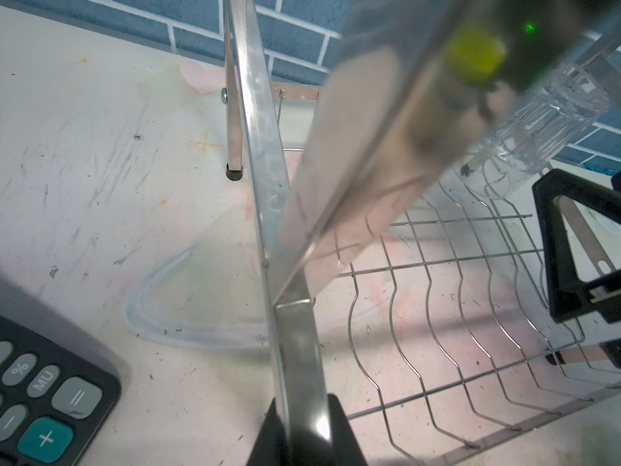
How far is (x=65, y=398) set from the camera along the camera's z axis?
145mm

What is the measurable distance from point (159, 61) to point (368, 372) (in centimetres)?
37.4

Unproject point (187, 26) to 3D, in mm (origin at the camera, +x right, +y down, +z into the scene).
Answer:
(-149, -230, 331)

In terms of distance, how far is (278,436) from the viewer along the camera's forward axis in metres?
0.069

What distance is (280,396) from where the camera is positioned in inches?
2.81

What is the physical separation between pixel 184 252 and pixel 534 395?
1.172 feet

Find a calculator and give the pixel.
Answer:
[1, 383]

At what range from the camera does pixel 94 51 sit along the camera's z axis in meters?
0.288

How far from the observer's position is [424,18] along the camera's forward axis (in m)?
0.042

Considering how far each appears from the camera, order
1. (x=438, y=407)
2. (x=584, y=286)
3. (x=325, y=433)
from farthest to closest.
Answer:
(x=438, y=407), (x=584, y=286), (x=325, y=433)

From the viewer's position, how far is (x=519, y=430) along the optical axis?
0.767ft

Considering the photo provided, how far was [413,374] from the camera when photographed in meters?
0.226

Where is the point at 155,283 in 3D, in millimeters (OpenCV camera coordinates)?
(-124, 38, 202)

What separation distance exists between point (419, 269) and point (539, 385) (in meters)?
0.161

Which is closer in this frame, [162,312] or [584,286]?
[584,286]

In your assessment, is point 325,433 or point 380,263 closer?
point 325,433

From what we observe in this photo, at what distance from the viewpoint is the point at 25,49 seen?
0.266m
